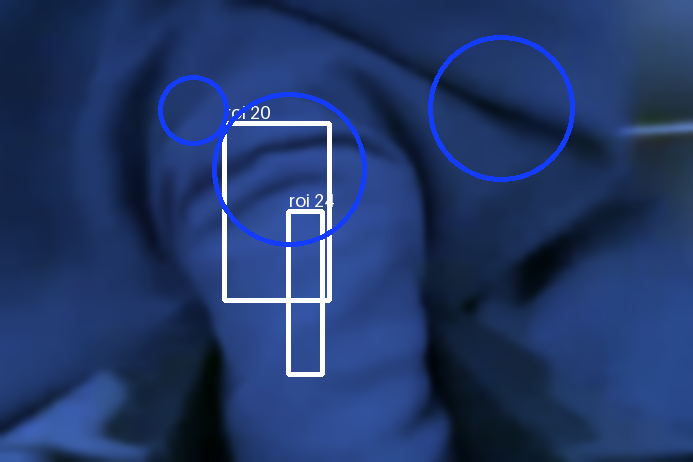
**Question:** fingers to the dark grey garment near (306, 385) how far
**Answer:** 0.034m

